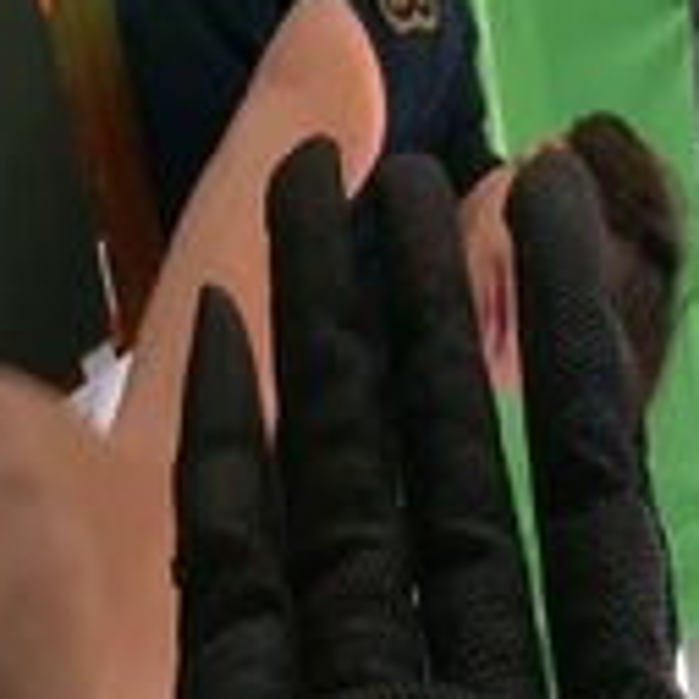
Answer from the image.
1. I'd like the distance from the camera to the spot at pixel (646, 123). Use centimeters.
approx. 137.5 cm
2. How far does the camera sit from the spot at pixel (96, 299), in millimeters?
approx. 372 mm
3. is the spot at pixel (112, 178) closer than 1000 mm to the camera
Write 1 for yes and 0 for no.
1
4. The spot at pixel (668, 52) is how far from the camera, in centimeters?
approx. 136.6 cm
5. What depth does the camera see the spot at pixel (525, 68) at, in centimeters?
approx. 138.6 cm
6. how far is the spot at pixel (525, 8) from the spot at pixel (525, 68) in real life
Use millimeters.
approx. 74 mm
